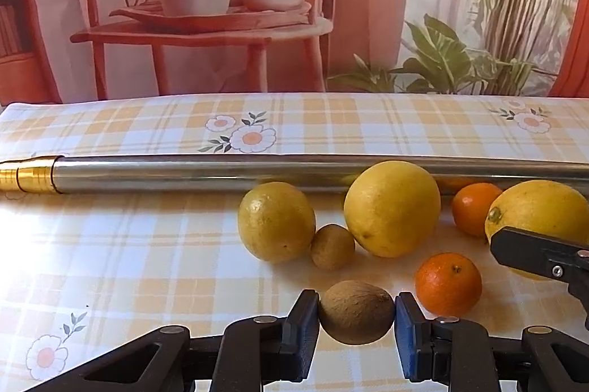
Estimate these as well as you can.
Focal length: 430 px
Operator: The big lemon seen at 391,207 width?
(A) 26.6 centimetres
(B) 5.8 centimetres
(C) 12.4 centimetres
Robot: (B)
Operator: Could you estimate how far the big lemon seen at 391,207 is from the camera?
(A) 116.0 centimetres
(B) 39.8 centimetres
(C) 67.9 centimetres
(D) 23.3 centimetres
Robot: (D)
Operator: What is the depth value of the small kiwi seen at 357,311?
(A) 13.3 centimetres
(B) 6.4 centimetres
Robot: (A)
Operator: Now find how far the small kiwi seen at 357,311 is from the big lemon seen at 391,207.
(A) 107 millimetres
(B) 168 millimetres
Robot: (A)
